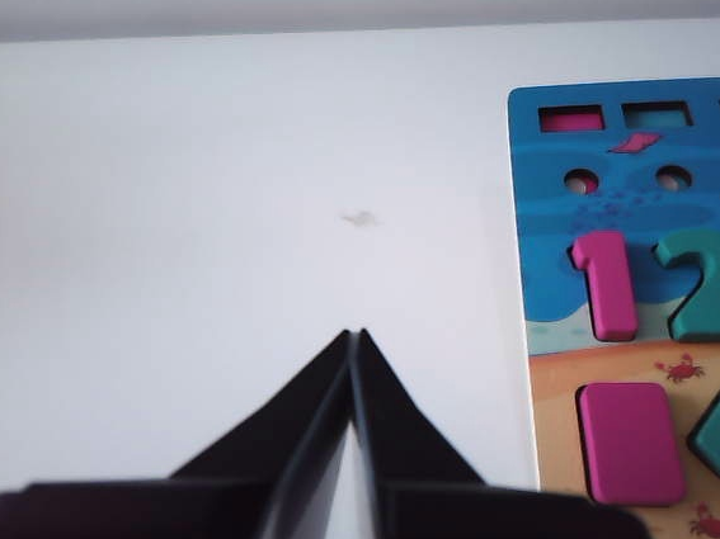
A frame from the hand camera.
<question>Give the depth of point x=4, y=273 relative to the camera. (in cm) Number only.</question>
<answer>30.2</answer>
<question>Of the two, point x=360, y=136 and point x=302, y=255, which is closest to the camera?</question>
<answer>point x=302, y=255</answer>
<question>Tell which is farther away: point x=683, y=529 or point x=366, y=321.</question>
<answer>point x=366, y=321</answer>
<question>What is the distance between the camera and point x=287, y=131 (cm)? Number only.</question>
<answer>37.8</answer>
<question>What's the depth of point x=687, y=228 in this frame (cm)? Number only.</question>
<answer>20.5</answer>
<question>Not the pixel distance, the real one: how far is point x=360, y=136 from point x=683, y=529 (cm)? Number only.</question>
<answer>27.5</answer>
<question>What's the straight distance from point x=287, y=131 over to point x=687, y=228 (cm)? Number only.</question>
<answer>25.1</answer>
